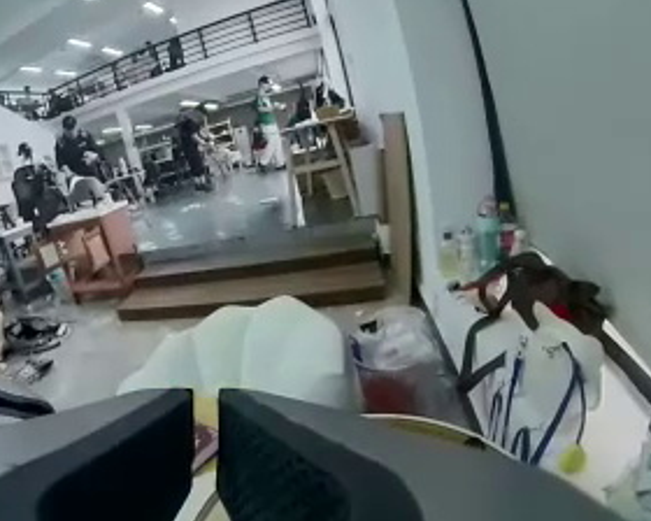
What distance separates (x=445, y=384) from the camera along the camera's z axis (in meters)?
1.41

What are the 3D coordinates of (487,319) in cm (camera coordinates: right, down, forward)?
(48.4, 17.7, 108.5)

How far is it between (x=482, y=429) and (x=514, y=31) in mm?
1131

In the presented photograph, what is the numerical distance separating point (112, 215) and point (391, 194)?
6.540ft

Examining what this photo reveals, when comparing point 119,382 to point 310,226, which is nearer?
point 119,382

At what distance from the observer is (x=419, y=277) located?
1.85 metres

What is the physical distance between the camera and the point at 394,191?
201.1 centimetres

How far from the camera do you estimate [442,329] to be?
1501 mm

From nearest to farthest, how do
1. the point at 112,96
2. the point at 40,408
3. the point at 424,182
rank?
the point at 40,408 → the point at 424,182 → the point at 112,96

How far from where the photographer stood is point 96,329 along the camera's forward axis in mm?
2100

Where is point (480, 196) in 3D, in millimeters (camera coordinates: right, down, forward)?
(568, -219, 1310)

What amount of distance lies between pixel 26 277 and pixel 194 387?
9.094 feet

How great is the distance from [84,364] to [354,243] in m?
1.89

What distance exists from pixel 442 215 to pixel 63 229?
2.64 m

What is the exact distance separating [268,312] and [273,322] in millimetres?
55

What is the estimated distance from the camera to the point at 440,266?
1.38 meters

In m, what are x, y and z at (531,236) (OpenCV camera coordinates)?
(0.687, -0.068, 1.182)

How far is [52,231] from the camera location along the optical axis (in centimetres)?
226.7

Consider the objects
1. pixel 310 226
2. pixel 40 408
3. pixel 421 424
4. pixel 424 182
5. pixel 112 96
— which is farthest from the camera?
pixel 112 96

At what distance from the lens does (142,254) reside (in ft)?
9.03

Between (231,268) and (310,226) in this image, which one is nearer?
(231,268)

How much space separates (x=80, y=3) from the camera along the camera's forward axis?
10.855ft

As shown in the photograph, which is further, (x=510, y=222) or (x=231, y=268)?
(x=231, y=268)
